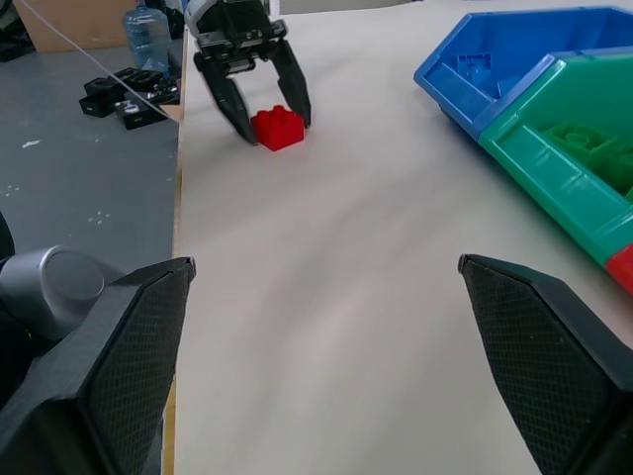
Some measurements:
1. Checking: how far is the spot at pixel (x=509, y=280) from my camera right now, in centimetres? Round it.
8
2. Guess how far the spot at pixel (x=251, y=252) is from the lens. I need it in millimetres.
227
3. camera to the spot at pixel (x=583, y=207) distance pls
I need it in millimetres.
201
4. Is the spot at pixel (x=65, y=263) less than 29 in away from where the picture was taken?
Yes
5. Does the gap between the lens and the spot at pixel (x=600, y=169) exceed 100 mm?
Yes
